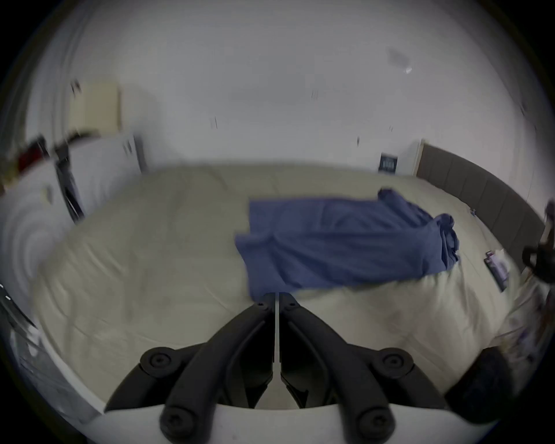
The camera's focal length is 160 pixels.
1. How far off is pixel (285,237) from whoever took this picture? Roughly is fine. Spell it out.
Three hundred twenty-six millimetres
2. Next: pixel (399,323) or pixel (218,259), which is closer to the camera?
Pixel (399,323)
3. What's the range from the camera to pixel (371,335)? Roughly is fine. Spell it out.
One hundred seventy millimetres
